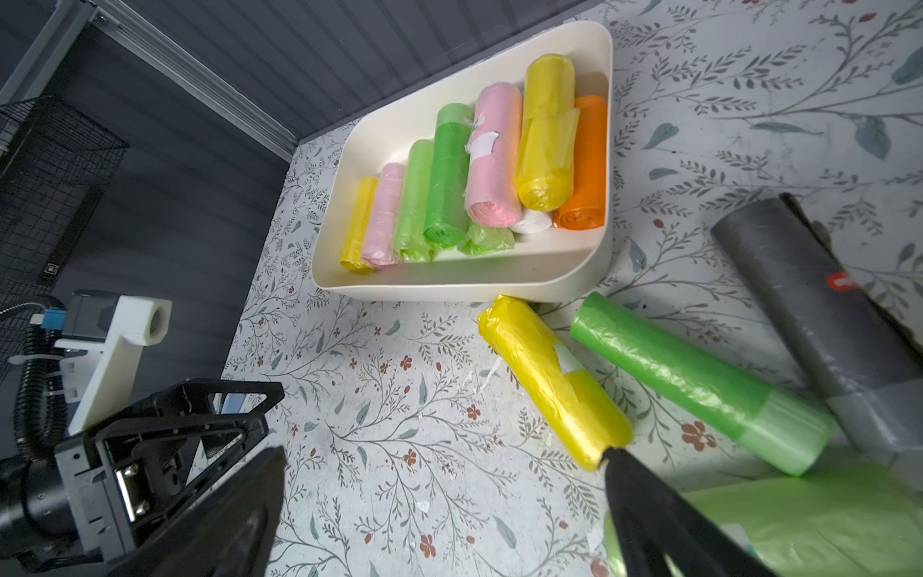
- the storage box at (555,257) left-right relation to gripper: right
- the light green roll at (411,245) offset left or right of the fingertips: 4.5 centimeters left
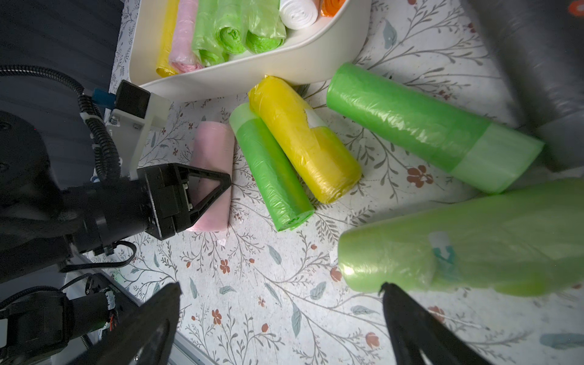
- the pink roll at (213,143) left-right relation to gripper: left
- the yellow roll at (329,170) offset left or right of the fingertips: 3.9 centimeters right
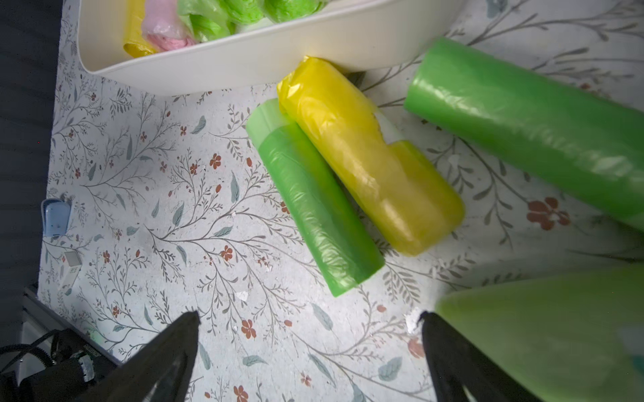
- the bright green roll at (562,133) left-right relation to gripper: right
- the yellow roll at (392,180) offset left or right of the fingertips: 4.6 centimeters right
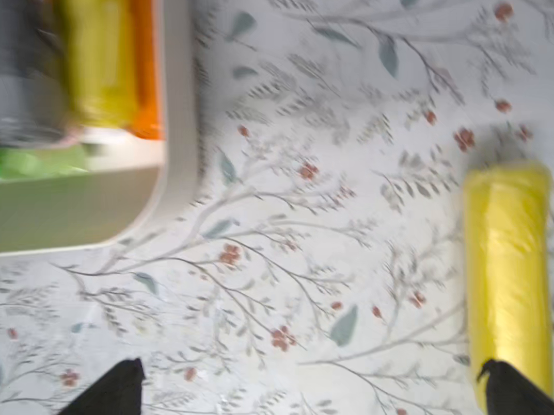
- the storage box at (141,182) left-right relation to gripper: left
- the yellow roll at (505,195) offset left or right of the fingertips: 12.5 centimeters right
